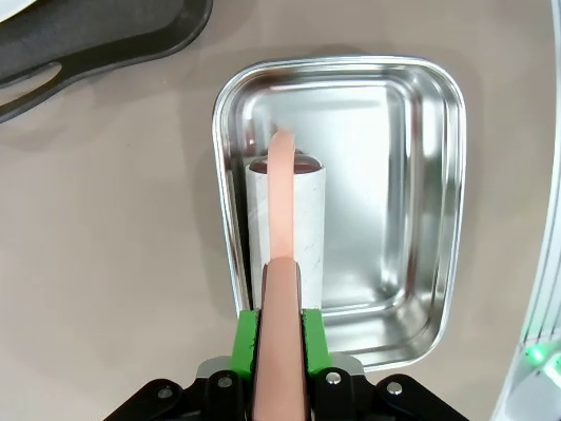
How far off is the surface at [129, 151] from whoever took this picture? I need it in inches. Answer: The surface at [129, 151] has a depth from the camera of 9 inches.
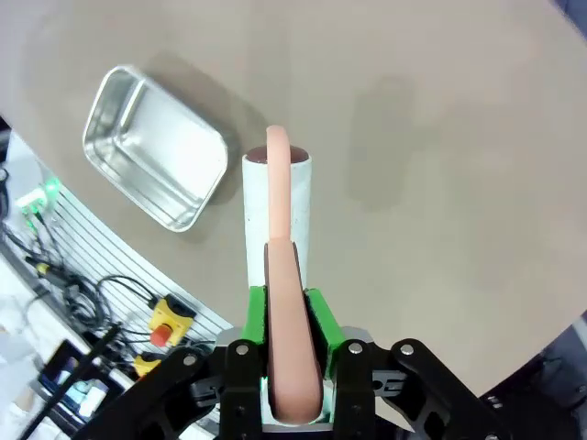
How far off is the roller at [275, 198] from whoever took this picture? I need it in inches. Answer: The roller at [275, 198] has a depth from the camera of 7 inches.
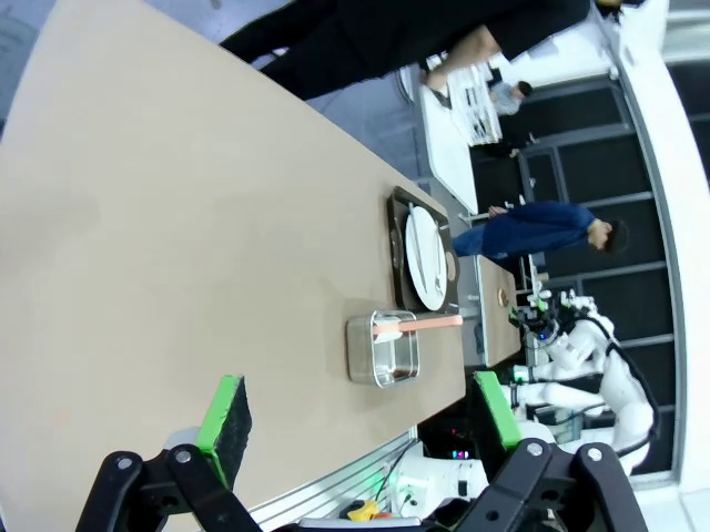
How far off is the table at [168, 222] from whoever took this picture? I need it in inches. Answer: The table at [168, 222] has a depth from the camera of 15 inches.
